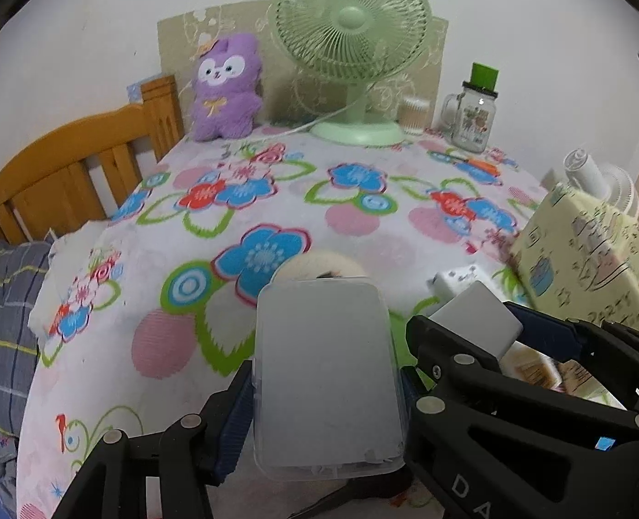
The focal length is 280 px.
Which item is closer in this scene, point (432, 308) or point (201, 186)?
point (432, 308)

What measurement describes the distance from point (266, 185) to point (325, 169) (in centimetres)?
8.3

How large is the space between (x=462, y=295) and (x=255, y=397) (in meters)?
0.106

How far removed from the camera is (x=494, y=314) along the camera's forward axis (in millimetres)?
116

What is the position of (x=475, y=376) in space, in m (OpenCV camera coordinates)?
(0.044, 0.032, 0.066)

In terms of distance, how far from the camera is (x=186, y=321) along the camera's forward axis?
7.25 inches

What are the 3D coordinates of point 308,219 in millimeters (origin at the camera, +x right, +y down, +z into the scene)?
(-11, -39, 273)

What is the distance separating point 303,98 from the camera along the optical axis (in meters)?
0.529

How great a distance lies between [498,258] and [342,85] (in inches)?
18.73

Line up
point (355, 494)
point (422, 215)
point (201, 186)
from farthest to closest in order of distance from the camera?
point (201, 186)
point (422, 215)
point (355, 494)

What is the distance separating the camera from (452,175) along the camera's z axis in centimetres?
37.5

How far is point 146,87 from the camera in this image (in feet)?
1.361

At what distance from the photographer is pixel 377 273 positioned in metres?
0.220

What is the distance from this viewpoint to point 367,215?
11.03 inches

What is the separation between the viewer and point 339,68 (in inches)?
13.16

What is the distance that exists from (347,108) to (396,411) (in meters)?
0.482

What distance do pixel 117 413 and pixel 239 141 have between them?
44.8 cm

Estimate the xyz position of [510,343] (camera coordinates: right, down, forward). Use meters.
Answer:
(0.091, 0.037, 0.107)

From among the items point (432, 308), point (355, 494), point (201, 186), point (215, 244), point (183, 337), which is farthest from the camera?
point (201, 186)

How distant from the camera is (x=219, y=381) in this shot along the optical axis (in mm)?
153

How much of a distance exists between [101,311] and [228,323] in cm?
12.6

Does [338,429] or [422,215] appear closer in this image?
[338,429]

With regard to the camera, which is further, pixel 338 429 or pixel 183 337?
pixel 183 337
